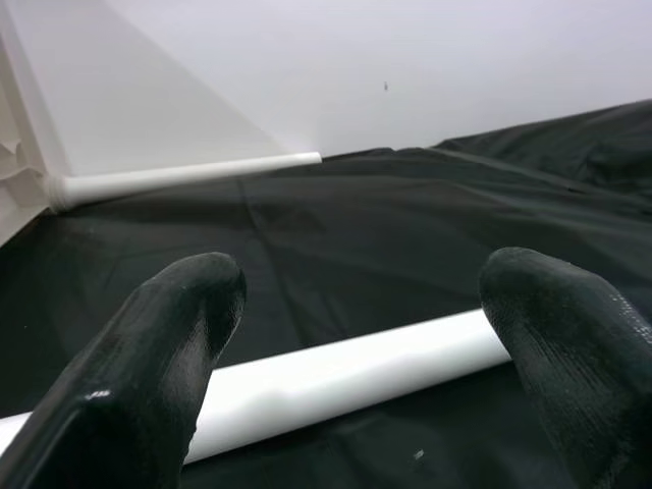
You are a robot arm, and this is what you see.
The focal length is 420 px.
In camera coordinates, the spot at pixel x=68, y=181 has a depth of 22.5 inches.
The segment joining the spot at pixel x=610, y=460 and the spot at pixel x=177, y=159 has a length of 25.6 inches.
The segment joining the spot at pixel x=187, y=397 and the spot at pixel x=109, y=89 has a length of 24.7 inches.
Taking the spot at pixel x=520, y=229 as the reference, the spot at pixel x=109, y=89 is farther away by 11.0 inches.
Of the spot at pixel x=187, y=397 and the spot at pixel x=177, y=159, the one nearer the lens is the spot at pixel x=187, y=397.
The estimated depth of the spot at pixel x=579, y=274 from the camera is 2.9 inches.
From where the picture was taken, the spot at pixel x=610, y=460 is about 2.4 inches away.
